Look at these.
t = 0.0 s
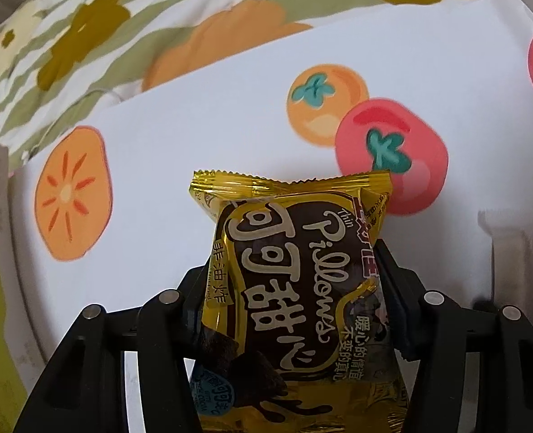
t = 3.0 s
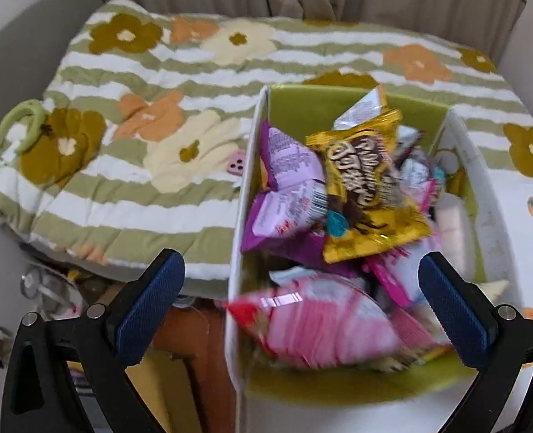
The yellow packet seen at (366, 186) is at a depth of 20.1 cm.
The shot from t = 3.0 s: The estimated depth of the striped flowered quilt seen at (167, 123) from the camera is 70.2 cm.
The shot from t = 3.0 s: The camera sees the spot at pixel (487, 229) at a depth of 22.8 cm.
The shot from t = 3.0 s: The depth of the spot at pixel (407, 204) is 19.4 cm.
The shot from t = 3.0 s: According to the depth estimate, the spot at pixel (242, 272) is 20.6 cm from the camera.
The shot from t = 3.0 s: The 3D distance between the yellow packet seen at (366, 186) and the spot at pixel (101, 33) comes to 110.5 cm.
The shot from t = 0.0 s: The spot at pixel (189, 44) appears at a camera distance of 35.7 cm.
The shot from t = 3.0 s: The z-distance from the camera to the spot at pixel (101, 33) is 74.7 cm.
